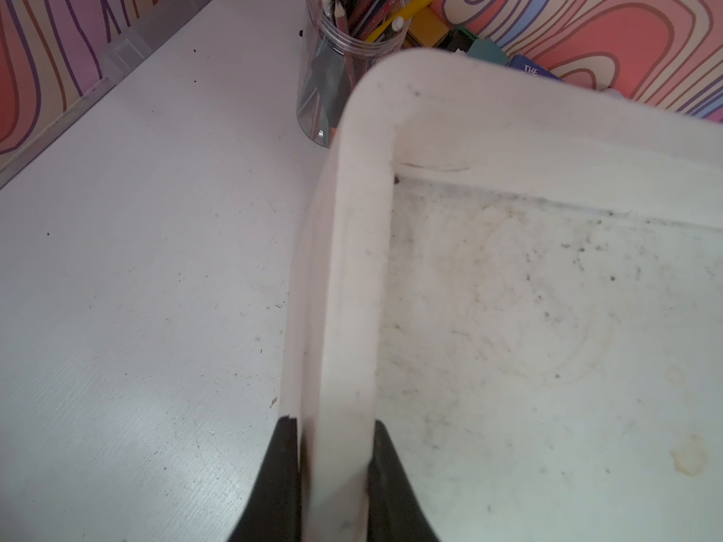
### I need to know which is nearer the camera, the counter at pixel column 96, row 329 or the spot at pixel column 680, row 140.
The spot at pixel column 680, row 140.

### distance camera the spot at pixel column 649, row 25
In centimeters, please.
33.5 cm.

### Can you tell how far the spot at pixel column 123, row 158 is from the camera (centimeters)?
30.3 cm.

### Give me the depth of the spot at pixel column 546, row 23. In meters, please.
0.376 m.

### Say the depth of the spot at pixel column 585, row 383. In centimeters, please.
12.3 cm.

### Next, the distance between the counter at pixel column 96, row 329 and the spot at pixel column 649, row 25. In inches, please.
25.0 in.

